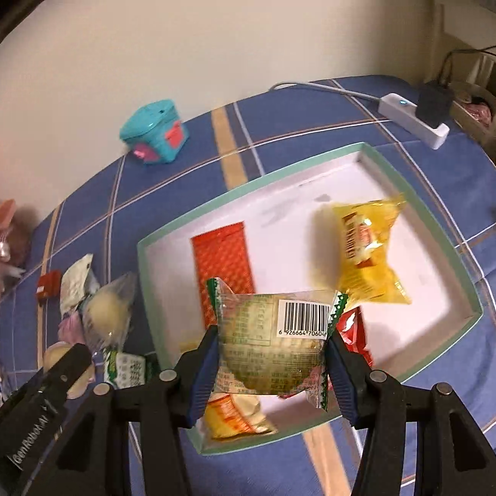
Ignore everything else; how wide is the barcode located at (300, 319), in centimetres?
2.4 centimetres
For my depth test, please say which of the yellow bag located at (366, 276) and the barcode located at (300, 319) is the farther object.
The yellow bag
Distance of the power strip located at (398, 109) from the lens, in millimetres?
257 millimetres
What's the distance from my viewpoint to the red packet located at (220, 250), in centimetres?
23.7 centimetres
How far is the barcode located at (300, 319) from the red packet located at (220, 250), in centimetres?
15.1 centimetres
